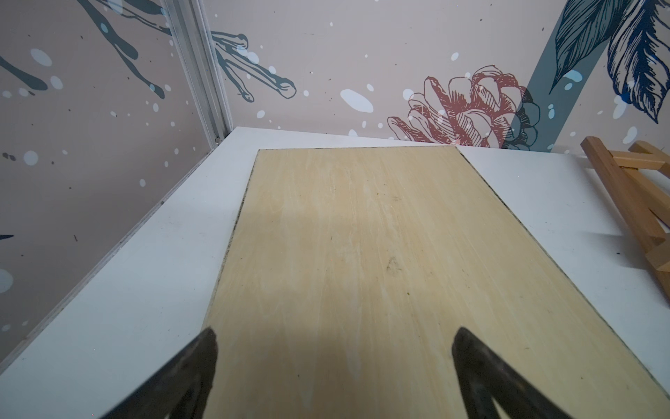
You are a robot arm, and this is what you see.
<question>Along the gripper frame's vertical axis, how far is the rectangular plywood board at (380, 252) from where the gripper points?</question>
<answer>Down: 1.9 in.</answer>
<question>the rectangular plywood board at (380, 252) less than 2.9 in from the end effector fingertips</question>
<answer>No.</answer>
